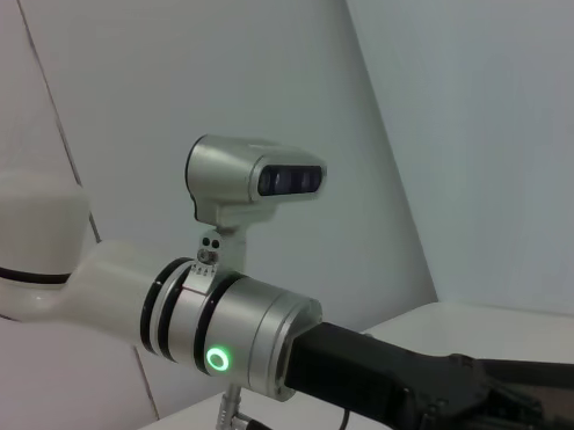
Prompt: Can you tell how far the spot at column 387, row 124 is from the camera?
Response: 85.2 cm.

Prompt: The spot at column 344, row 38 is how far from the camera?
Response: 87.7 cm.

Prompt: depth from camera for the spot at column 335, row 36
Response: 87.5 cm.

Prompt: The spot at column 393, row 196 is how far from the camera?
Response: 90.1 cm.

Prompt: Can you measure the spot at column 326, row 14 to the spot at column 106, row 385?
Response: 50.7 cm.

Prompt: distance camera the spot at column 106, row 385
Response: 78.7 cm.

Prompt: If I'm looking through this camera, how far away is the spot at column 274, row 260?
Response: 84.8 cm.

